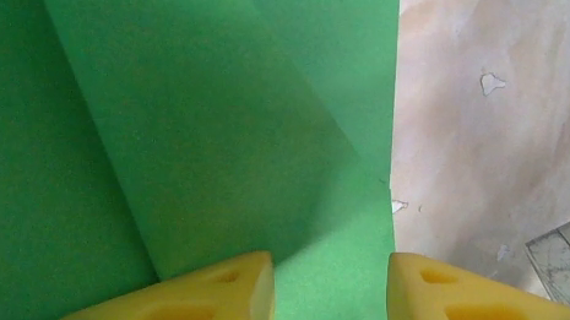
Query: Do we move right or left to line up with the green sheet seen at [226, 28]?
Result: left
